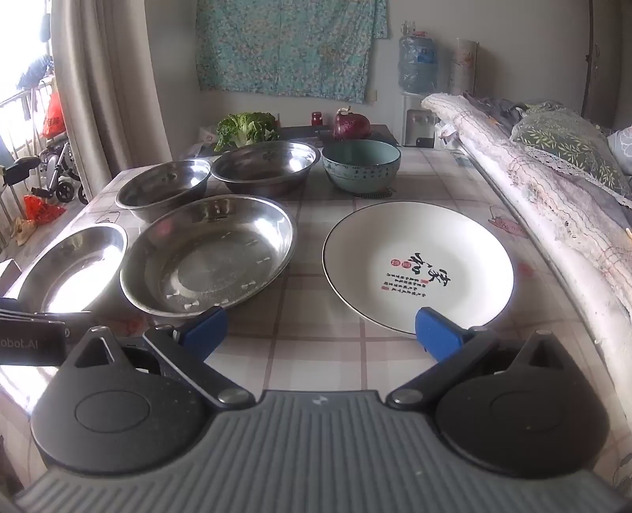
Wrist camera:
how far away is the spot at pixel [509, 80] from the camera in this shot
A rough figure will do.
Approximately 162cm.
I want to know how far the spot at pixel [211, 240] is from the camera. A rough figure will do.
Approximately 34cm.
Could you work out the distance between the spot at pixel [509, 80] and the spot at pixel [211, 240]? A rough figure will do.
Approximately 234cm.
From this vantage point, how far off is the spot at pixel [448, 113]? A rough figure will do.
Approximately 63cm.
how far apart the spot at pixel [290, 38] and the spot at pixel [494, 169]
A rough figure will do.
Approximately 183cm.
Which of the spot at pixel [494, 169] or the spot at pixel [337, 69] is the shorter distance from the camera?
The spot at pixel [494, 169].
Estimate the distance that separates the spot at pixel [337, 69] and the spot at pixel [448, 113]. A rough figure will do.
Approximately 148cm.
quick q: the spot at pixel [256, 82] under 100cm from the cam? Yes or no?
No.
